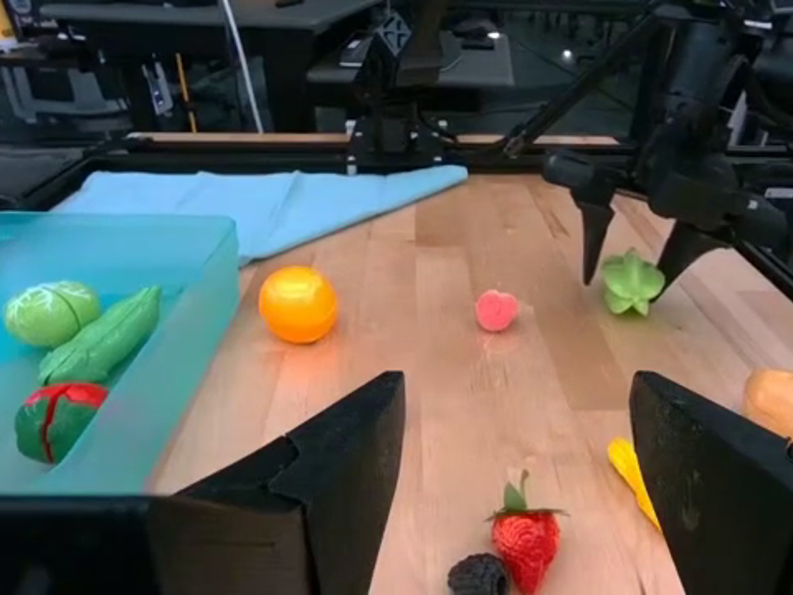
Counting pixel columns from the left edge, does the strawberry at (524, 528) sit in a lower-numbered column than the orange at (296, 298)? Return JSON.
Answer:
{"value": "no"}
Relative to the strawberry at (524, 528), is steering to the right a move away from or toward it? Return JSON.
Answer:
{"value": "toward"}
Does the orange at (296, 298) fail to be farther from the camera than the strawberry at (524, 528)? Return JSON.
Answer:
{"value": "no"}
